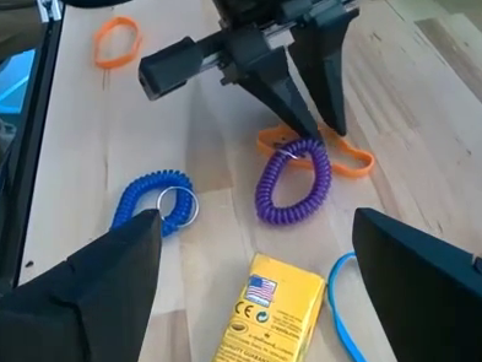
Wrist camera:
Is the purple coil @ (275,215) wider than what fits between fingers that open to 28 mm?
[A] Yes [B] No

[A] Yes

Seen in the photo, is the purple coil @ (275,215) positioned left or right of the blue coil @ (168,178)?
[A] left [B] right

[B] right

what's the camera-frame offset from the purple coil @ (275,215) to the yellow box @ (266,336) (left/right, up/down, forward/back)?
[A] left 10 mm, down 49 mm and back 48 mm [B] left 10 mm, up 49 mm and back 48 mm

[A] left 10 mm, down 49 mm and back 48 mm

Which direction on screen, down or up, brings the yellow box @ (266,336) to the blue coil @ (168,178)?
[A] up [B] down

[A] up

